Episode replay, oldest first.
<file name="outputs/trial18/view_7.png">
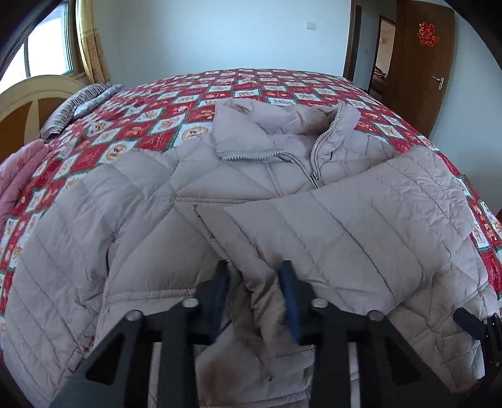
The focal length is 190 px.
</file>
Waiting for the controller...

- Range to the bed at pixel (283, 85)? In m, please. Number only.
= 0.613
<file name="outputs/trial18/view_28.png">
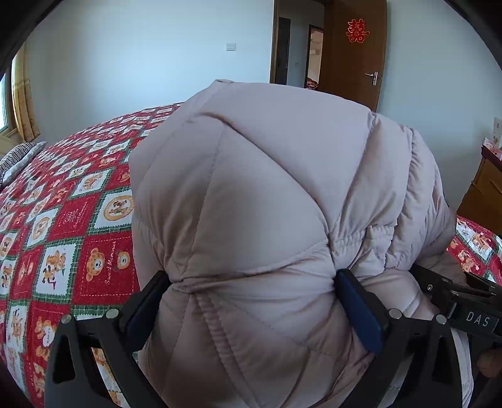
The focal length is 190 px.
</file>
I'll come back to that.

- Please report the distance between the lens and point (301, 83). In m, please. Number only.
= 3.234
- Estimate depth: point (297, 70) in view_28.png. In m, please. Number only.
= 3.009
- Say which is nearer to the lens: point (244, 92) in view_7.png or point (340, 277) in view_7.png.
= point (340, 277) in view_7.png
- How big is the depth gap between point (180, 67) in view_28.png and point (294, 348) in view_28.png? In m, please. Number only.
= 1.276
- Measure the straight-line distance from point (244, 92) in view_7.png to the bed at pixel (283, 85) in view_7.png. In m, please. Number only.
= 0.200
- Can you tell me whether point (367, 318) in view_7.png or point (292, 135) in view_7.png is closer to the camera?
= point (367, 318) in view_7.png
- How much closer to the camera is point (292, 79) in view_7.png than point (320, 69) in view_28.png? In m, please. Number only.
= 1.168
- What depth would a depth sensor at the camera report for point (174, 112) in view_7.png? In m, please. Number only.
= 0.441
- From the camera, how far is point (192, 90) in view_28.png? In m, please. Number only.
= 1.545
